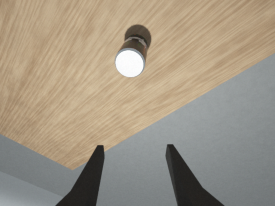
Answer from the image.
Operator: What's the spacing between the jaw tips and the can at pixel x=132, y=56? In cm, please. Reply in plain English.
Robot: 24.1 cm in a straight line.
